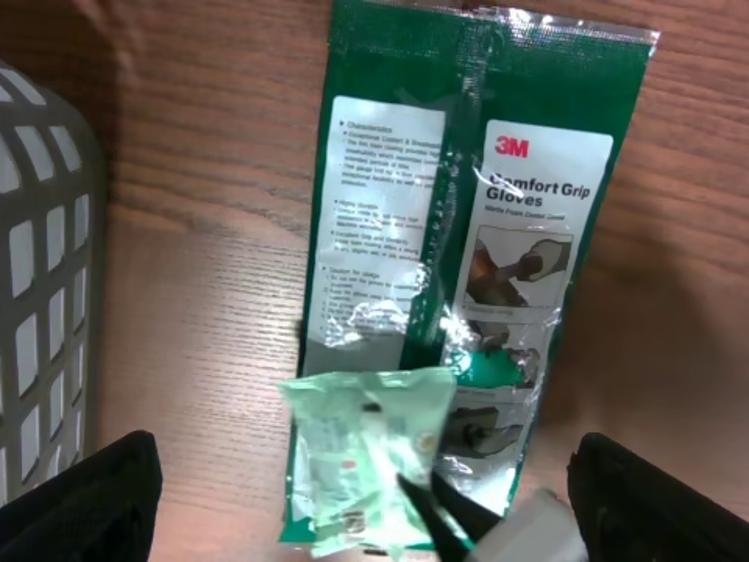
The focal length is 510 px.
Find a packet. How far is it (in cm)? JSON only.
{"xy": [479, 99], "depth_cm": 22.5}
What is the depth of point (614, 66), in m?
0.22
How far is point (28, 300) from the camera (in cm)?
16.4
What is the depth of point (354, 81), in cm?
22.4
